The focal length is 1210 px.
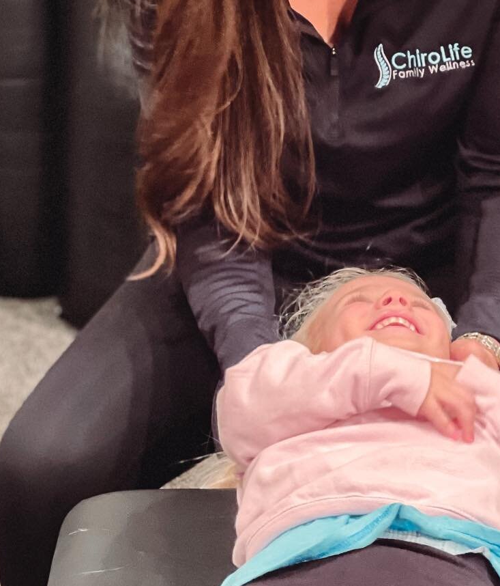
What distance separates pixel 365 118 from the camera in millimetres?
1284

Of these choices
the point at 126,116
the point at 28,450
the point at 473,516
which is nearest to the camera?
the point at 473,516

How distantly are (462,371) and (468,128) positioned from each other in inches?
14.6

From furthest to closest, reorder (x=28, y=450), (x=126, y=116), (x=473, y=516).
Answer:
(x=126, y=116)
(x=28, y=450)
(x=473, y=516)

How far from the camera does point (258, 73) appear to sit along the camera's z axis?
1.23 meters

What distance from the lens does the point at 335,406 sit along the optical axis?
1.06 meters

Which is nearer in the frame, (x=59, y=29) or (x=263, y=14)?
(x=263, y=14)

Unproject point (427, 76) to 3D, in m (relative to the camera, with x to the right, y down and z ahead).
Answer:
(0.19, -0.23, 1.27)

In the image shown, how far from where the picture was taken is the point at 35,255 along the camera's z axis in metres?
2.26

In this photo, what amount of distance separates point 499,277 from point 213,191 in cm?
32

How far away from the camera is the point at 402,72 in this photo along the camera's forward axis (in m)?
1.27

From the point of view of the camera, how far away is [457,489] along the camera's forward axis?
101cm

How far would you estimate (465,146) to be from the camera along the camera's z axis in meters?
1.35

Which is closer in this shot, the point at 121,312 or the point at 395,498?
the point at 395,498

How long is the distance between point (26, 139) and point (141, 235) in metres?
0.29

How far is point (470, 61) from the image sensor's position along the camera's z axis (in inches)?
50.2

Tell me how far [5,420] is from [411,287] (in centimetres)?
96

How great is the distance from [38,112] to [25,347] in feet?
1.37

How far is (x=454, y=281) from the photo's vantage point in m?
1.37

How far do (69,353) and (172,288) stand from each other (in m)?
0.15

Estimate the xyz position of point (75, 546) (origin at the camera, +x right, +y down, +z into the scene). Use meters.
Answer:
(-0.16, 0.23, 1.13)

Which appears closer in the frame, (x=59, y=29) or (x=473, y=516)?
(x=473, y=516)

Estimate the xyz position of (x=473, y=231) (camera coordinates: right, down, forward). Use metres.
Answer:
(0.25, -0.07, 1.33)
